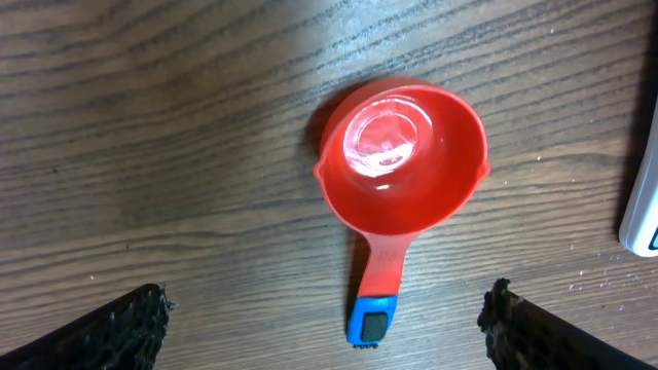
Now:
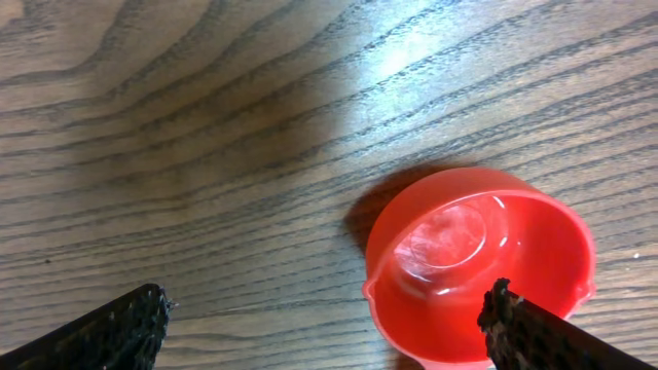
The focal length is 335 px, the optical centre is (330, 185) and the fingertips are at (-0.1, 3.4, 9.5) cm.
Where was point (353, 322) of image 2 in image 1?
[315, 218]
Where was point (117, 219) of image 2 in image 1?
[113, 132]
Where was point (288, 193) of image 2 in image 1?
[256, 107]
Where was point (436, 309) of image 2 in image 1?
[379, 198]
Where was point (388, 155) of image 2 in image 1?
[336, 73]
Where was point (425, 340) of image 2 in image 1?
[369, 221]
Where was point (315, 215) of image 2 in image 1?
[279, 126]
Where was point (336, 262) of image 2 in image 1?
[298, 166]
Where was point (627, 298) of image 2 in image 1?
[533, 194]
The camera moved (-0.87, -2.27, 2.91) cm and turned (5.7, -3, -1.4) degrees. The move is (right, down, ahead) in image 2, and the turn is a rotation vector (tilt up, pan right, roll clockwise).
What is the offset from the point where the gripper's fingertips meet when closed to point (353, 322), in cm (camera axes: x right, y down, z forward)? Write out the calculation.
In image 1: (315, 218)
Lens distortion: small
Corrected for the turn = (315, 218) rotated by (-5.7, 3, 1.4) degrees = (331, 252)
Parallax in y = 252 - 322 = -70 px
Pixels from centre = 252 - 185 = 67 px
Depth = (focal length * move down - pixels from centre * move ahead) / parallax = (335 * (-2.27) - 67 * 2.91) / (-70) = (-760.45 - 194.97) / (-70) = -955.42 / (-70) = 13.6 cm
Right of the camera = (x - centre x) * depth / focal length = (353 - 330) * 13.6 / 335 = 0.9 cm
Down from the camera = (y - centre y) * depth / focal length = (322 - 185) * 13.6 / 335 = 5.6 cm
Offset = (right, down, depth) - fingertips = (0.9, 5.6, 13.6) - (-0.1, 3.4, 9.5) = (1.0, 2.2, 4.1) cm
Between the fingers? no
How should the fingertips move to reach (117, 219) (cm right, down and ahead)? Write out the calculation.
In image 1: (113, 132)
Lens distortion: small
Corrected for the turn = (113, 132) rotated by (-5.7, 3, 1.4) degrees = (140, 162)
Parallax in y = 162 - 219 = -57 px
Pixels from centre = 162 - 185 = -23 px
Depth = (focal length * move down - pixels from centre * move ahead) / parallax = (335 * (-2.27) - (-23) * 2.91) / (-57) = (-760.45 - (-66.93)) / (-57) = -693.52 / (-57) = 12.2 cm
Right of the camera = (x - centre x) * depth / focal length = (117 - 330) * 12.2 / 335 = -7.8 cm
Down from the camera = (y - centre y) * depth / focal length = (219 - 185) * 12.2 / 335 = 1.2 cm
Offset = (right, down, depth) - fingertips = (-7.8, 1.2, 12.2) - (-0.1, 3.4, 9.5) = (-7.7, -2.2, 2.7) cm
Between the fingers? no
